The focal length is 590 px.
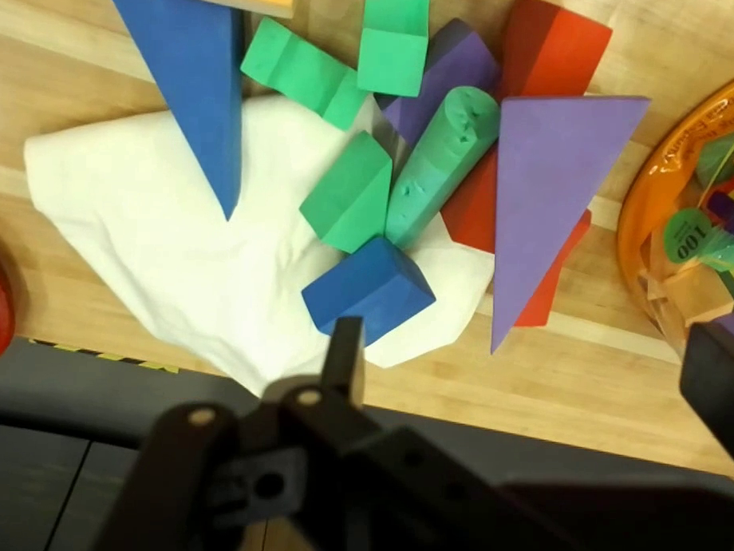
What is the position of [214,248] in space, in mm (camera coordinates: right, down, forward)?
(-114, -20, 452)

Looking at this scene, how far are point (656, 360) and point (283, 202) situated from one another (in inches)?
17.46

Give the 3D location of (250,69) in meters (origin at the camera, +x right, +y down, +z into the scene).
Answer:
(-0.070, -0.125, 0.363)

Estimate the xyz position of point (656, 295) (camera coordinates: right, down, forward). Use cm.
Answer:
(23.9, 1.7, 46.6)

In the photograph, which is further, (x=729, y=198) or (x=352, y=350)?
(x=729, y=198)

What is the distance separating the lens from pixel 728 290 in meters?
0.416

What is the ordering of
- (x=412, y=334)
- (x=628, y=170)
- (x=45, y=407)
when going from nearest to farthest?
(x=628, y=170) → (x=412, y=334) → (x=45, y=407)

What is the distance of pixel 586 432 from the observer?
2.324ft

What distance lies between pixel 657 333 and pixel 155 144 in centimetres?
50.3

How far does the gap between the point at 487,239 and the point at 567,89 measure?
0.101 meters

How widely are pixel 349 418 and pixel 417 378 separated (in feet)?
1.769

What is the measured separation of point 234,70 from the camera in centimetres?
36.5

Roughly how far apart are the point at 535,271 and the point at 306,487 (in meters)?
0.248

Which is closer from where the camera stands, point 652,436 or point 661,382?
point 661,382

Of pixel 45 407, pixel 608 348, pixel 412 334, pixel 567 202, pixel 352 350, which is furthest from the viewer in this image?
pixel 45 407

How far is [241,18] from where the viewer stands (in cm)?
36.2

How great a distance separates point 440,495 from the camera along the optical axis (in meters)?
0.081

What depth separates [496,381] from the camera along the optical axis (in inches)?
25.24

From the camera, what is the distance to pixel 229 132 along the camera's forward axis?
0.376m

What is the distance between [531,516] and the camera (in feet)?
0.243

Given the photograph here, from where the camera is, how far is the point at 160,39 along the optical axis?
35.2 cm

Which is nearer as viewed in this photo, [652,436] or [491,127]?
[491,127]

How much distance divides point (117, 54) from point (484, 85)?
0.797ft
